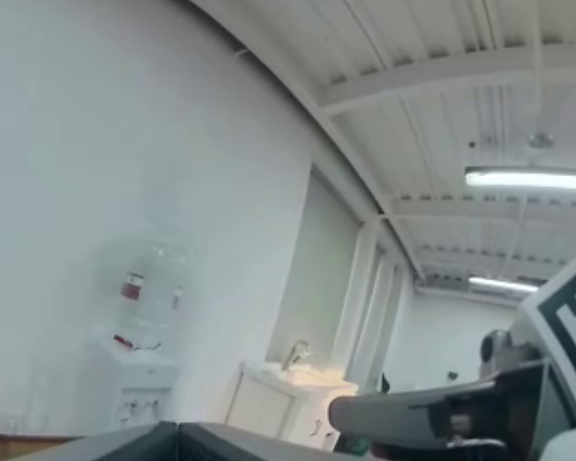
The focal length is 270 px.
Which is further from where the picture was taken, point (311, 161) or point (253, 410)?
point (311, 161)

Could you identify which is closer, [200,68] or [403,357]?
[200,68]

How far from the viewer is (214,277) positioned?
1529 mm

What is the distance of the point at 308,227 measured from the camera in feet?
9.037

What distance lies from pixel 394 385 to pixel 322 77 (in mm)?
5365

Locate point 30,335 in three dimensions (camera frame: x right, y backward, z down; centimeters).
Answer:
(-96.6, -69.3, 38.1)

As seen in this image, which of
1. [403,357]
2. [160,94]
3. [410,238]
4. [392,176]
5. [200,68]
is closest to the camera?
[160,94]

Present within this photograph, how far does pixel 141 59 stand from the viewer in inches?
48.03

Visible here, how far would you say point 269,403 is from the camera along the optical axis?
4.994 feet

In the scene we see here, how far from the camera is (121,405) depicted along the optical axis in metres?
0.753

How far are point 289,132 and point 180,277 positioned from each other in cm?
160.3

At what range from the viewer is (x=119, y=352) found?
83.3cm

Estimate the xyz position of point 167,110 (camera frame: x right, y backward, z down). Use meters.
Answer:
(-0.571, -1.325, -0.646)

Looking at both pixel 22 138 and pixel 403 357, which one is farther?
pixel 403 357

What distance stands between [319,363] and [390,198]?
2.272 metres

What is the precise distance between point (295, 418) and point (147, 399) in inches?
37.08

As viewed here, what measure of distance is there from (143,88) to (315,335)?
269.6cm

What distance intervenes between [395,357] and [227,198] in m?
5.364

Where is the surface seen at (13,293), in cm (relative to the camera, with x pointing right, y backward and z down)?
(-98.9, -66.4, 19.5)

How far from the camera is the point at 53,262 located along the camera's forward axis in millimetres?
812

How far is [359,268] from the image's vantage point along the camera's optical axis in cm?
379.9

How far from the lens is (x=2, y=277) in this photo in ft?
2.094

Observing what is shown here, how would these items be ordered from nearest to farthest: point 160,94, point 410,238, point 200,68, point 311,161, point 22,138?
point 22,138
point 160,94
point 200,68
point 311,161
point 410,238
